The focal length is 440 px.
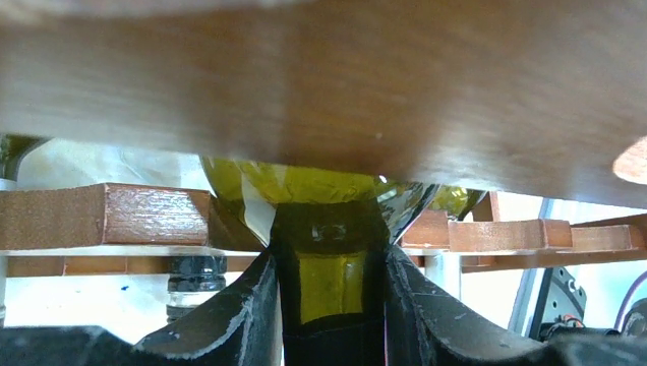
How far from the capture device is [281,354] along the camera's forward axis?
4.90 inches

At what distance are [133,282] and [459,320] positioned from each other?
0.690ft

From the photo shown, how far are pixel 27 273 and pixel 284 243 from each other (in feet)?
0.562

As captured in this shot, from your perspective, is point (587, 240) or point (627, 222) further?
point (627, 222)

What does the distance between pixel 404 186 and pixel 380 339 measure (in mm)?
42

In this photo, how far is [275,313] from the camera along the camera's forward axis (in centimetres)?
11.3

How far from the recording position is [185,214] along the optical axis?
4.81 inches

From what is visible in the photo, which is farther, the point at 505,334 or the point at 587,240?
the point at 587,240

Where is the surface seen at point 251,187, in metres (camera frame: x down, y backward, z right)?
(0.001, -0.108, -0.017)

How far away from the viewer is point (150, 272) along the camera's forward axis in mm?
236

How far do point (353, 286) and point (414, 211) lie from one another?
0.025 meters

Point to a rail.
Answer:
(300, 83)

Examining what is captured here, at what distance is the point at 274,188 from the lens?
0.106 m

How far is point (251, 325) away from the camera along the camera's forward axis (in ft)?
0.270

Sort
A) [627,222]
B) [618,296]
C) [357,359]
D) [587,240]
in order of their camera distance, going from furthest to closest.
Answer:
[618,296] → [627,222] → [587,240] → [357,359]

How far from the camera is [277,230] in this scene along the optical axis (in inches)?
4.48

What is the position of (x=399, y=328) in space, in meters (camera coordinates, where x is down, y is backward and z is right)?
(0.034, -0.101, 0.018)

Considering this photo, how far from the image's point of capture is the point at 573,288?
1.575 ft
